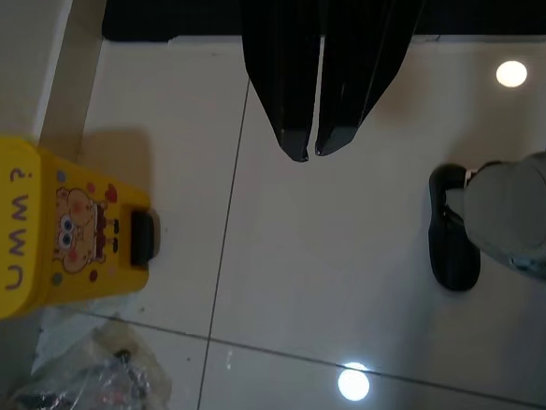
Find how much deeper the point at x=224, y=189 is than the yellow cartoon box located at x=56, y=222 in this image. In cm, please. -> 20.8
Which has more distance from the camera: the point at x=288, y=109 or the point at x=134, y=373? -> point at x=134, y=373
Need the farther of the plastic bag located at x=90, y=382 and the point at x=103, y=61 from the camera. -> point at x=103, y=61
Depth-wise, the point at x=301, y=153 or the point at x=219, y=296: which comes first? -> point at x=301, y=153
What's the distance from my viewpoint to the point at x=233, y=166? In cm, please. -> 65.4
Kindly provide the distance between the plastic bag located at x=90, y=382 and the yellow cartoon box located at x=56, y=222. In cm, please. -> 30.1
